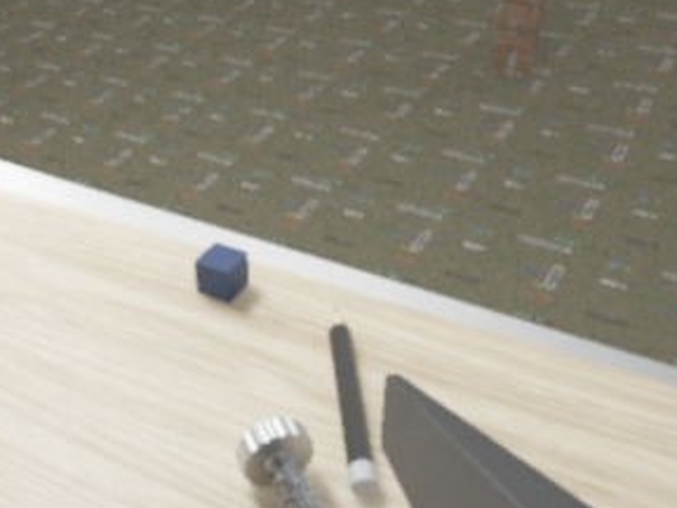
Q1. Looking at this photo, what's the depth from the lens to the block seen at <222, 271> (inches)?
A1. Estimated at 15.0 inches.

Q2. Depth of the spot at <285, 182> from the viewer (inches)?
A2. That's 82.8 inches.

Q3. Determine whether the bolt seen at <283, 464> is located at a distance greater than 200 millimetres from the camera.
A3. yes

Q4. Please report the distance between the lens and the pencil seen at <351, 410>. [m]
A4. 0.325 metres from the camera.

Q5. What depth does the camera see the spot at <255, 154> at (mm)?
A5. It's about 2220 millimetres away.

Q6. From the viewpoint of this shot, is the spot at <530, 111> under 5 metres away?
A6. yes

